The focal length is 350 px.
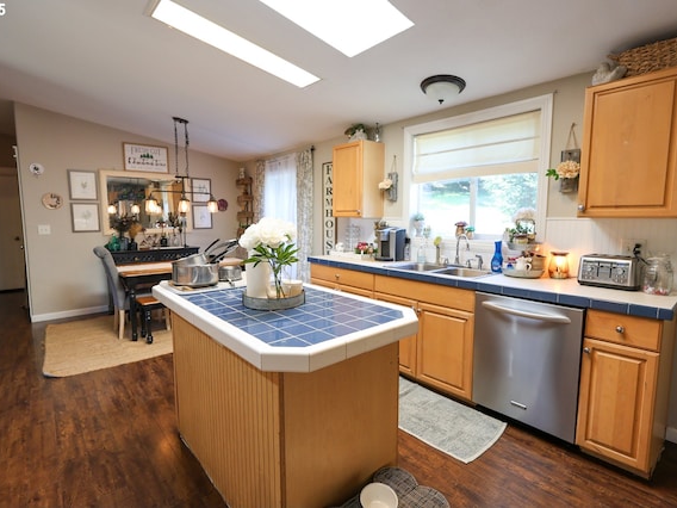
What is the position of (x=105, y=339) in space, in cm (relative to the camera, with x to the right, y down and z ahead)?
(-254, 93, 377)

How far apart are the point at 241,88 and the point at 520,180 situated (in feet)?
8.05

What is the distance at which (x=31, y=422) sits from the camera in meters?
2.24

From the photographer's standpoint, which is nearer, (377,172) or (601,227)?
(601,227)

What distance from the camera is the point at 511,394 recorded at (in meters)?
2.14

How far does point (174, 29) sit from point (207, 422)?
245 cm

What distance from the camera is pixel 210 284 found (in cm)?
193

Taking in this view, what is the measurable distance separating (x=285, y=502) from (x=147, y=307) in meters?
3.04

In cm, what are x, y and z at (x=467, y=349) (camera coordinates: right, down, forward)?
(85, 64, 234)

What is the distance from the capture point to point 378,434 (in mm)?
1500

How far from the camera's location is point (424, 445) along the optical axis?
2024 millimetres

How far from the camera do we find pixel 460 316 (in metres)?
2.35

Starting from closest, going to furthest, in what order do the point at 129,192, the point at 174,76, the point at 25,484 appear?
the point at 25,484, the point at 174,76, the point at 129,192

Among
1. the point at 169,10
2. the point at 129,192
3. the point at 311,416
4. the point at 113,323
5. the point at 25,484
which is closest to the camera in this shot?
the point at 311,416

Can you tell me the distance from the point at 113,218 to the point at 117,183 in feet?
1.68

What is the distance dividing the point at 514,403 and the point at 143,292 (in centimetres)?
375

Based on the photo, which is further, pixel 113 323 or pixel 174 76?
pixel 113 323

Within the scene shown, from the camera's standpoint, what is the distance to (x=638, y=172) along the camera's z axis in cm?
188

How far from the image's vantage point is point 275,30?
6.97ft

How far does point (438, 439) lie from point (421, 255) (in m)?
1.59

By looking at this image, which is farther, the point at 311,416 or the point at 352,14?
the point at 352,14

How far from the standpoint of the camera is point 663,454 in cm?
197

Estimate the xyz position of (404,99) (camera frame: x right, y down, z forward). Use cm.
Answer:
(54, -128, 291)
